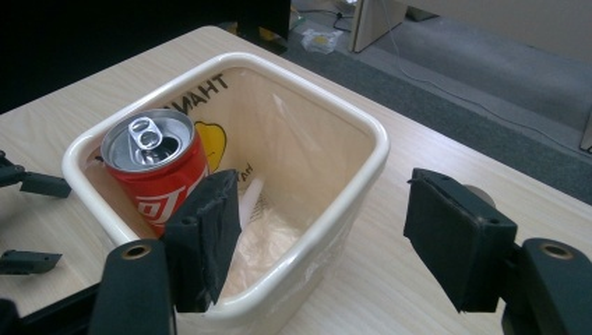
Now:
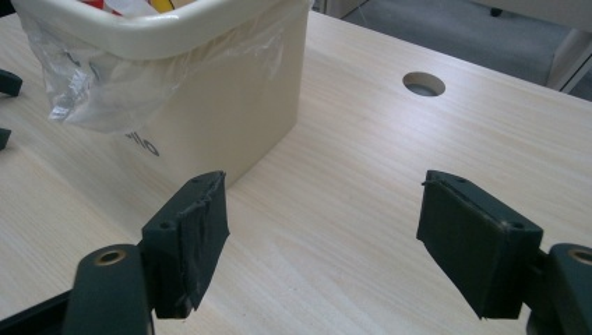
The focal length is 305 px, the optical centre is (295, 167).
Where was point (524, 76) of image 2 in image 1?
[561, 115]
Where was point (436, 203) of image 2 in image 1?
on the gripper
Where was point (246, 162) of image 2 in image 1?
[291, 314]
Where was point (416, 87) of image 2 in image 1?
hidden
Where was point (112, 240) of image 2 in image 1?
out of view
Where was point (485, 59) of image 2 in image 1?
[520, 94]
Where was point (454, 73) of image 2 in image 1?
[504, 188]
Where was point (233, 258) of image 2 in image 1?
out of view
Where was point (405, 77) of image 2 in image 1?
hidden
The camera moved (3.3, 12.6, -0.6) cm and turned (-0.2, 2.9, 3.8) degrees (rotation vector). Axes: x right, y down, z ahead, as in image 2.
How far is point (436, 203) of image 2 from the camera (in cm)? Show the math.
In image 1: it moves with the camera, so can't triangulate
Depth ≈ 8.7 cm
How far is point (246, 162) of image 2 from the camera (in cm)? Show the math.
In image 1: (291, 314)
Lens distortion: small
With the camera's turn undone = (291, 314) rotated by (0.2, -2.9, -3.8) degrees = (285, 313)
Disparity in y = 313 − 162 = 151 px
Pixels from centre = 313 − 167 = 146 px
Depth = (focal length × move down − pixels from centre × move ahead) ÷ disparity = (305 × 12.6 − 146 × (-0.6)) ÷ 151 = (3843 − (-87.6)) ÷ 151 = 3930.6 ÷ 151 = 26.0 cm
